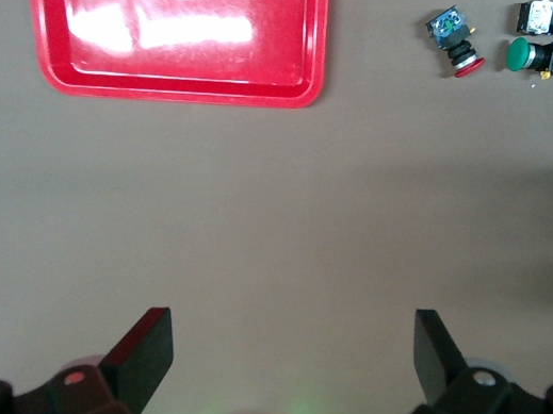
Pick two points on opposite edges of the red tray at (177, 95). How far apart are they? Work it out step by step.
Actual span ≈ 33.5 cm
Edge pixels: (32, 13), (327, 13)
Span in the image = 327 - 32 = 295 px
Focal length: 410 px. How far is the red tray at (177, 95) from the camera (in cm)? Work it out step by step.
Distance from the camera = focal length × actual span / span in the image = 410 × 33.5 / 295 = 46.6 cm
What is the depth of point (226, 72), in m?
0.51
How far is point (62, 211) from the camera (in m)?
0.56
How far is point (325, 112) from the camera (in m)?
0.52
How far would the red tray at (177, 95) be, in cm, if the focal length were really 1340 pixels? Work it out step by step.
Distance from the camera = focal length × actual span / span in the image = 1340 × 33.5 / 295 = 152.2 cm
